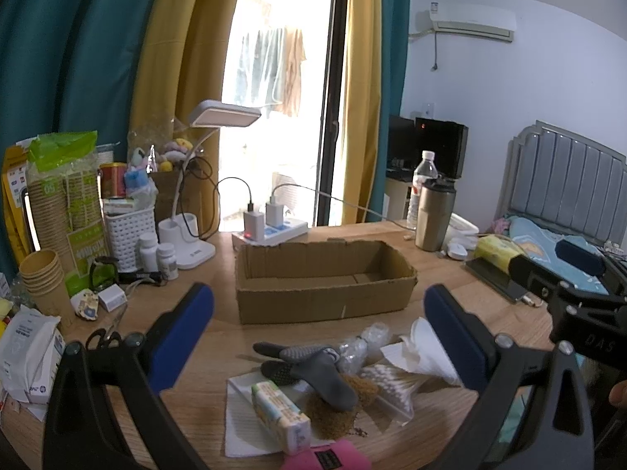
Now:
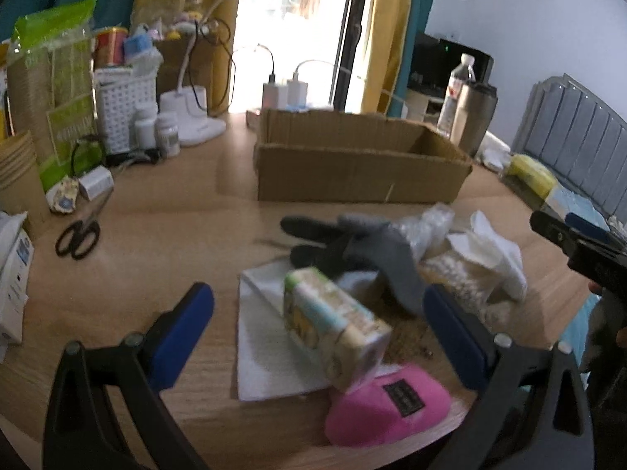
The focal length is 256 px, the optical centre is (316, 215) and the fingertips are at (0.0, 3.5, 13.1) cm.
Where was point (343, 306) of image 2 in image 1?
[282, 405]
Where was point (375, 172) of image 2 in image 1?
[329, 299]
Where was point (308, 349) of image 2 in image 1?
[268, 429]
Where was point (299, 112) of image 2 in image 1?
[271, 246]
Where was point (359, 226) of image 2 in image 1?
[292, 359]
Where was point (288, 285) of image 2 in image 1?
[253, 391]
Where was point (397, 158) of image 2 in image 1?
[345, 288]
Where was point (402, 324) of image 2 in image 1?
[333, 415]
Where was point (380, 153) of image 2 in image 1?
[329, 287]
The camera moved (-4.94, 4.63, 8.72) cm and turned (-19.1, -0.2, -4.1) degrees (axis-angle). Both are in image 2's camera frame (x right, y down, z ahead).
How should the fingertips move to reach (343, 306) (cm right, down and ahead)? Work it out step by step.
Match in image 1: (282, 405)
Lens distortion: too large to triangulate
Estimated depth ≈ 12.0 cm
Right of the camera ≈ 1.3 cm
Down from the camera ≈ 4.5 cm
From the fingertips = (right, down, depth) - fingertips = (1.3, 4.5, 12.0) - (0.0, 3.5, 13.1) = (1.3, 1.0, -1.1) cm
Between the fingers? yes
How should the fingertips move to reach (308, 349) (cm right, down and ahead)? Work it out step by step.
Match in image 1: (268, 429)
Lens distortion: too large to triangulate
Estimated depth ≈ 13.0 cm
Right of the camera ≈ -0.5 cm
Down from the camera ≈ 7.6 cm
From the fingertips = (right, down, depth) - fingertips = (-0.5, 7.6, 13.0) - (0.0, 3.5, 13.1) = (-0.5, 4.1, -0.1) cm
Between the fingers? no
